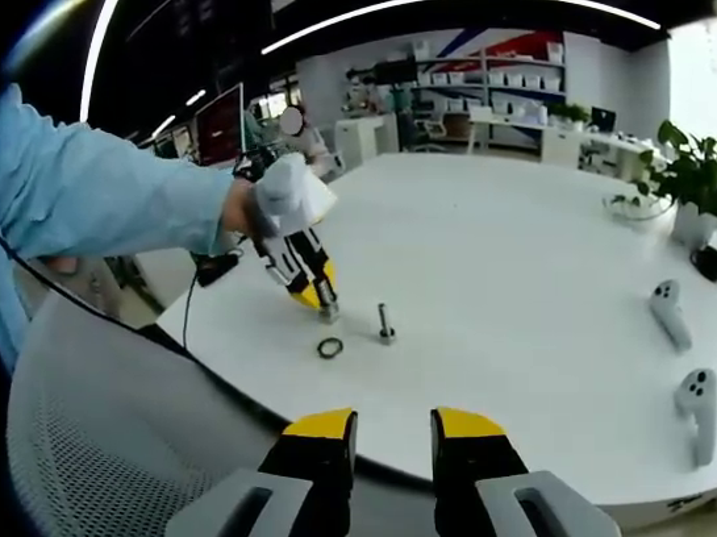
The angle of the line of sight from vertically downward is 56°.
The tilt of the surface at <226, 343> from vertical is 90°.
